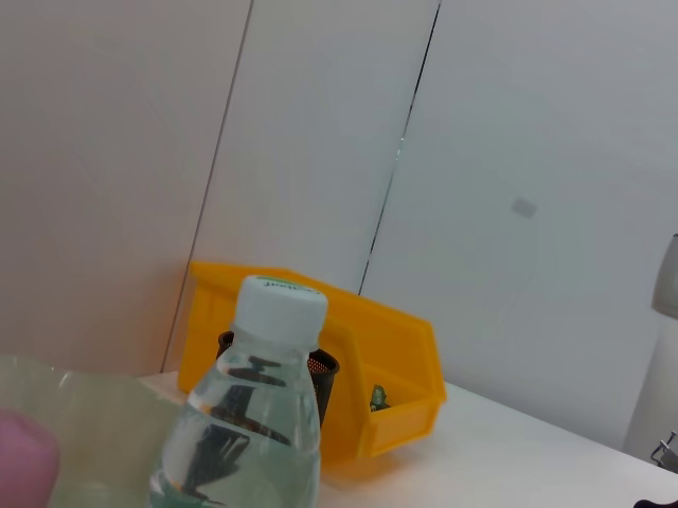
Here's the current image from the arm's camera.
### How far off is the spot at (580, 179) from whoever took this picture? Round it. Spell it out.
eighty-seven centimetres

### When you look at this photo, can you tell me which of the two, the spot at (442, 170) or the spot at (286, 430), is positioned farther away from the camera that took it?
the spot at (442, 170)

### Is the spot at (518, 24) nearer than 200 centimetres to the camera or not?
yep

### How far is the spot at (593, 381) from where the picture was taken? Round it. Spell it out.
eighty-six centimetres

### Camera-to-spot at (506, 55) range? Round it. Spell it out.
ninety-one centimetres

